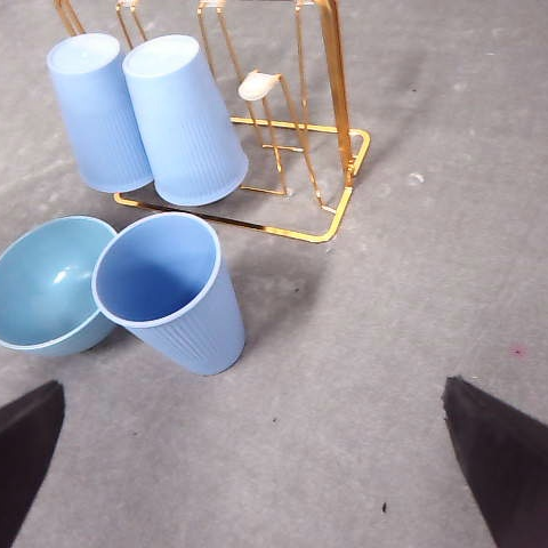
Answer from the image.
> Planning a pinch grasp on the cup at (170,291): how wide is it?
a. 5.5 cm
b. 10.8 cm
b
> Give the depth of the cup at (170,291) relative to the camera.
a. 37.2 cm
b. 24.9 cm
a
